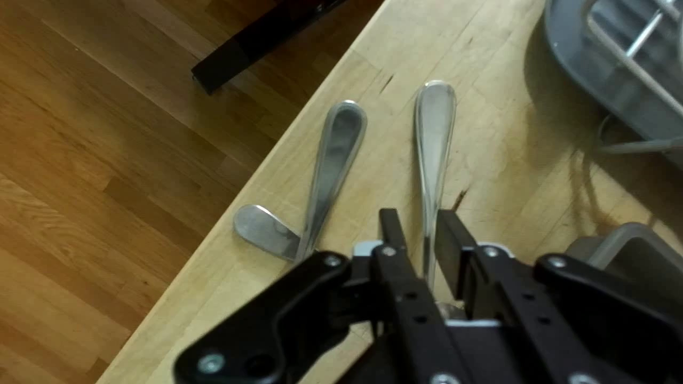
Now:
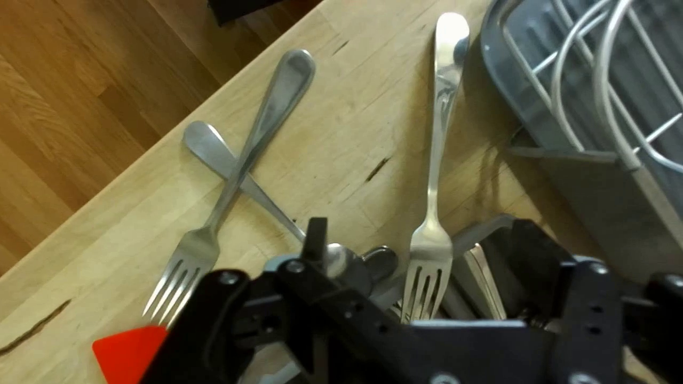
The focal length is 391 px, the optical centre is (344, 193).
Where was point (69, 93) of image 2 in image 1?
[74, 195]
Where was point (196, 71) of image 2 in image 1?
[194, 143]
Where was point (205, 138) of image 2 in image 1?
[257, 221]
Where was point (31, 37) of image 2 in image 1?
[27, 149]
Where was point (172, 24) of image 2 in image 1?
[162, 104]
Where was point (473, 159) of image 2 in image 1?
[559, 168]
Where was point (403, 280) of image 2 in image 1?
hidden
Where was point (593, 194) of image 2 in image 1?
out of view
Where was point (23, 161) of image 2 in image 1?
[41, 273]
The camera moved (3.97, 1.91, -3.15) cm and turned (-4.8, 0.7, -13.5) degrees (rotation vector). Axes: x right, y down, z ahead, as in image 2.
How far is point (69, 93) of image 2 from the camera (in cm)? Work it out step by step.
Same point in image 1: (74, 195)
Lens distortion: small
With the camera's turn undone = (74, 195) rotated by (4.8, -0.7, 13.5) degrees = (75, 97)
Shift in x = 75 − 69 = 6 px, too small to triangulate
Depth by eye ≈ 109.4 cm
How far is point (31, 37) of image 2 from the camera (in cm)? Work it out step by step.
Same point in image 1: (27, 149)
Lens distortion: small
With the camera's turn undone = (27, 149) rotated by (4.8, -0.7, 13.5) degrees = (36, 39)
Shift in x = 36 − 31 = 5 px, too small to triangulate
Depth by eye ≈ 106.5 cm
